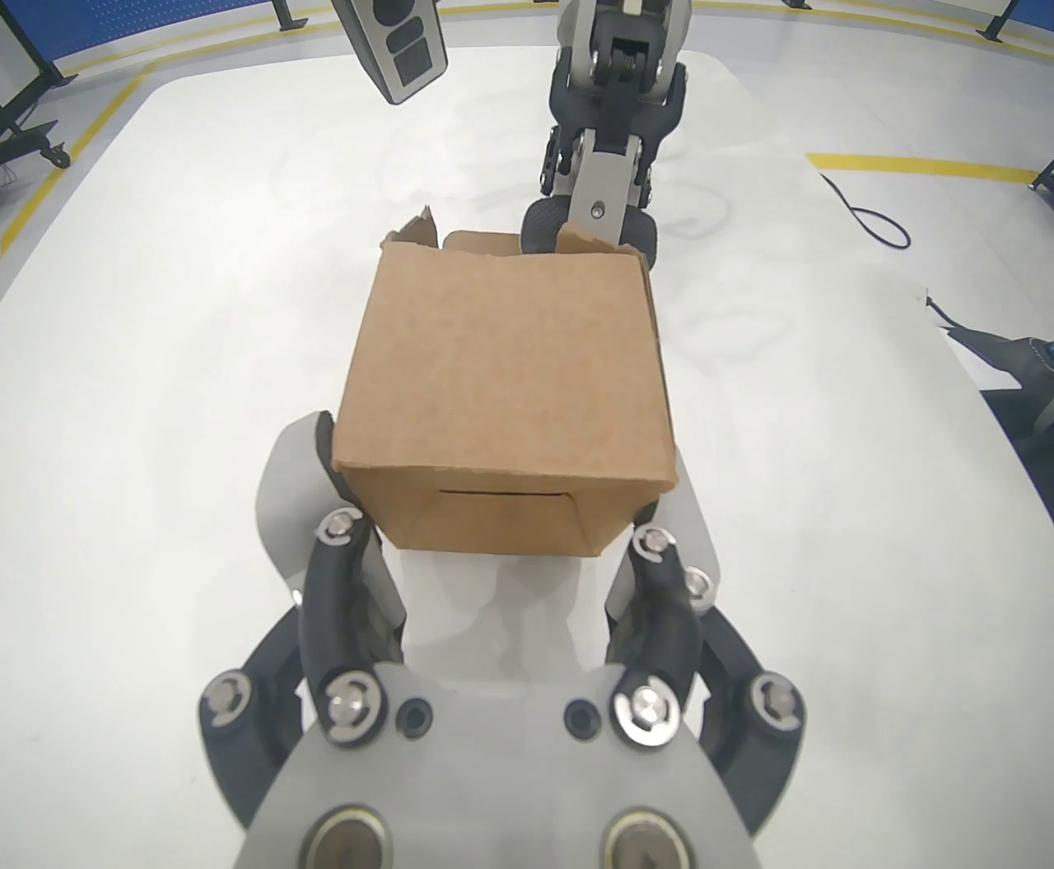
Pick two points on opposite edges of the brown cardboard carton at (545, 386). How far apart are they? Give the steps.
Actual size ≈ 7.8 cm
Endpoints: (348, 375), (665, 394)
Apparent size = √((665 - 348)² + (394 - 375)²) = 318 px
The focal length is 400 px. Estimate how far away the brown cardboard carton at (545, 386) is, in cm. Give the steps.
Depth = focal length · actual size / apparent size = 400 · 7.8 / 318 = 9.8 cm
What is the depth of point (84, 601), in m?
0.15
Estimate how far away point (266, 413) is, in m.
0.19
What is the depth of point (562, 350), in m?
0.10
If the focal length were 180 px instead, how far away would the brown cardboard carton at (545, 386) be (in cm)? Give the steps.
Depth = focal length · actual size / apparent size = 180 · 7.8 / 318 = 4.4 cm
